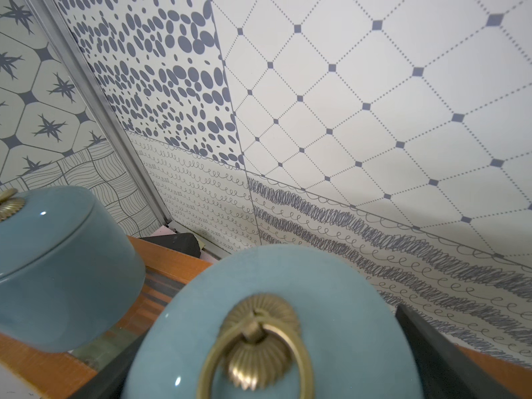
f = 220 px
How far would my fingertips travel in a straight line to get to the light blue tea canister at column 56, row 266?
around 12.5 centimetres

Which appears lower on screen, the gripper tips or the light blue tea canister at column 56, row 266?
the gripper tips

